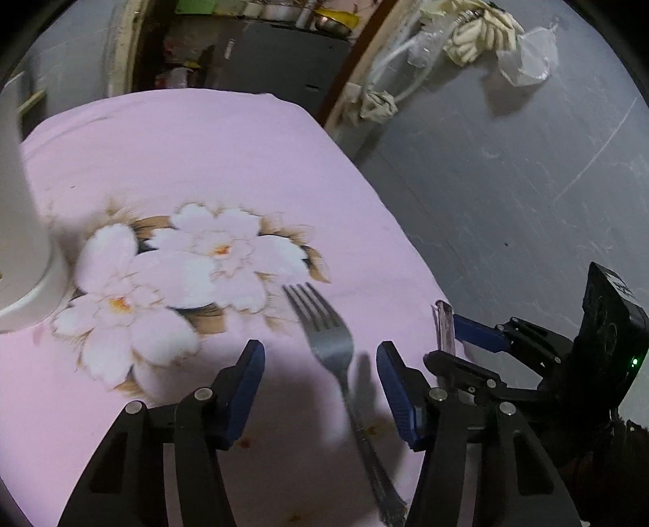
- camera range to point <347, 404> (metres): 0.125
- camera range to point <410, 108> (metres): 0.607
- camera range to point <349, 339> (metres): 0.144
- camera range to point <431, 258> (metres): 0.680
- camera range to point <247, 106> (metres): 0.273
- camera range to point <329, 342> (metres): 0.135
